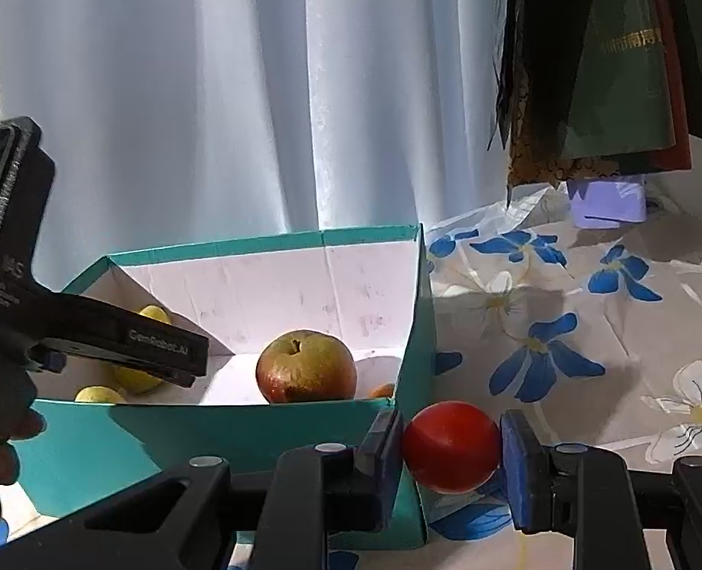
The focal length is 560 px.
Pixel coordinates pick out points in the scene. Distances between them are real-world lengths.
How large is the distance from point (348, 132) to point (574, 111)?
262 millimetres

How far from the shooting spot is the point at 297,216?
2.126 ft

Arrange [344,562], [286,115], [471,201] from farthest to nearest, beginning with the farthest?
[471,201]
[286,115]
[344,562]

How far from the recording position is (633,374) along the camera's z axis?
384 millimetres

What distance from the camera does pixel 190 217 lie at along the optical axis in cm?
61.9

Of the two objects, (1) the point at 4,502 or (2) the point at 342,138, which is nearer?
(1) the point at 4,502

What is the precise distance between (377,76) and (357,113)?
0.150ft

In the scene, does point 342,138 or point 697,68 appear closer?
point 697,68

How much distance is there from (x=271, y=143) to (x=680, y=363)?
451 millimetres

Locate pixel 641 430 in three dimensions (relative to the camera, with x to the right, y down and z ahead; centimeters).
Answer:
(18.8, 9.7, 33.2)

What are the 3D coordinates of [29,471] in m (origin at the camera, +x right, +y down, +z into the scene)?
(-0.219, 0.120, 0.323)

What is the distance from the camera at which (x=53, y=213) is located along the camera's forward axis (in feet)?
1.79

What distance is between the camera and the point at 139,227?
59.8 cm

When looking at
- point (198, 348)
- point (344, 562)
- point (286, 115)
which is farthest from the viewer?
point (286, 115)

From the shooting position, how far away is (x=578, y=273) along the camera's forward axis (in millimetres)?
533

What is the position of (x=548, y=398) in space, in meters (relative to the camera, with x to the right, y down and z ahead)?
(0.138, 0.080, 0.381)

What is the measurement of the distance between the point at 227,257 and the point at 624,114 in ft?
1.09

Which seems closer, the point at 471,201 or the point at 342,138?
the point at 342,138

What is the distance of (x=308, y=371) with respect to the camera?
1.232 feet

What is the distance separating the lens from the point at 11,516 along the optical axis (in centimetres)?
35.5

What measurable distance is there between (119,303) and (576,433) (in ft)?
1.31

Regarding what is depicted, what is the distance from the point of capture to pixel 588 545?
6.2 centimetres

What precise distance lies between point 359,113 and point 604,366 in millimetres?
364
